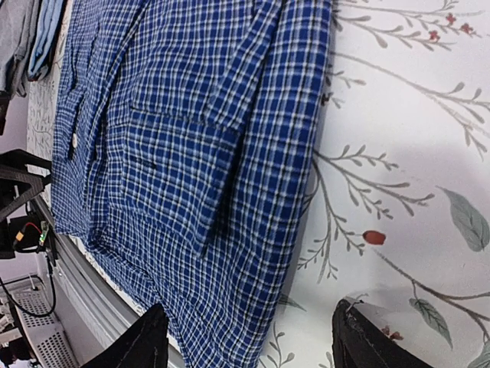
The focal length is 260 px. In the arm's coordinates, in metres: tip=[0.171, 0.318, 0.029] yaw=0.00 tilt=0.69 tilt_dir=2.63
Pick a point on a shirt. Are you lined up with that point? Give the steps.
Shirt: pixel (189, 99)
Where the gripper would land, going straight down: (258, 309)
Gap right in the picture ≈ -0.033 m
Gap up in the picture ≈ 0.087 m
Picture right, in the arm's axes = (cos(yaw), sin(yaw)) = (cos(0.00), sin(0.00)) = (1.000, 0.000)
Picture up, in the arm's axes = (-sin(yaw), cos(yaw)) = (0.000, 1.000)
Move = gap right × picture right + gap up × picture up = -0.033 × (1.000, 0.000) + 0.087 × (0.000, 1.000) = (-0.033, 0.087) m
New position = tip + move = (0.171, 0.318) + (-0.033, 0.087) = (0.138, 0.405) m
Distance to move = √((-0.033)² + 0.087²) = 0.093 m
Lined up (within 0.02 m)? 0.093 ≥ 0.02, so no
